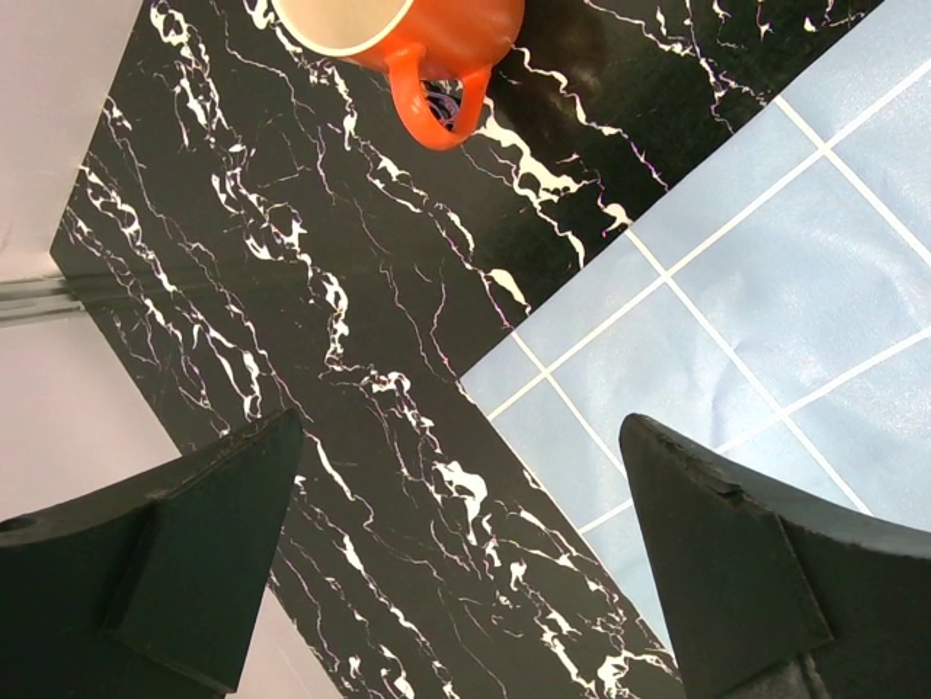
### Does the end effector need a leftward or rightward shift to align with the orange mug seen at (415, 40)?
Left.

### If I'm looking through this camera, how far away is the orange mug seen at (415, 40)?
Close to 21.6 cm.

